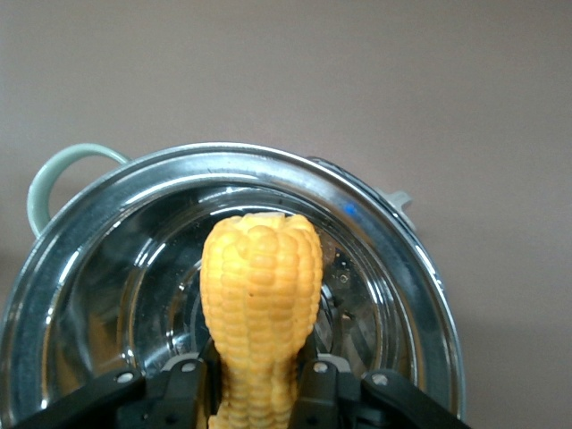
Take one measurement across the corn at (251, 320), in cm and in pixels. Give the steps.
Real size ≈ 4.1 cm
Endpoints: (206, 320), (315, 320)
Size in the image = 315 − 206 = 109 px
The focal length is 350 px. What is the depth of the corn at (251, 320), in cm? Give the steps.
Distance = focal length × real size / size in the image = 350 × 4.1 / 109 = 13.2 cm
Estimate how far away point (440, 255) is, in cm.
29.1
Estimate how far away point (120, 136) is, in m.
0.333
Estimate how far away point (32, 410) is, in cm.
17.2
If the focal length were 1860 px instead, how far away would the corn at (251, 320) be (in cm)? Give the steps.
Distance = focal length × real size / size in the image = 1860 × 4.1 / 109 = 70.0 cm
